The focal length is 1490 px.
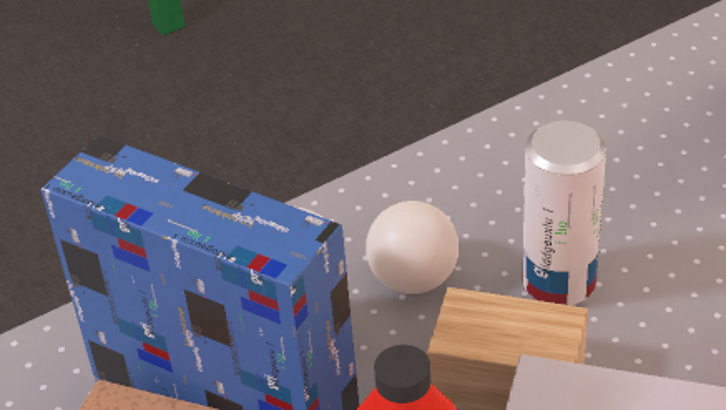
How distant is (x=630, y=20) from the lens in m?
2.297

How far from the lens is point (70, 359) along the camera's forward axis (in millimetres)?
1038

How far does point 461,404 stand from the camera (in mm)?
980

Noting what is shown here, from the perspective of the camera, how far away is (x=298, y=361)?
2.665 feet

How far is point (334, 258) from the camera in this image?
2.652 feet

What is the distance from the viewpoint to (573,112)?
120.1 cm

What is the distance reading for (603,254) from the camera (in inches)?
42.53
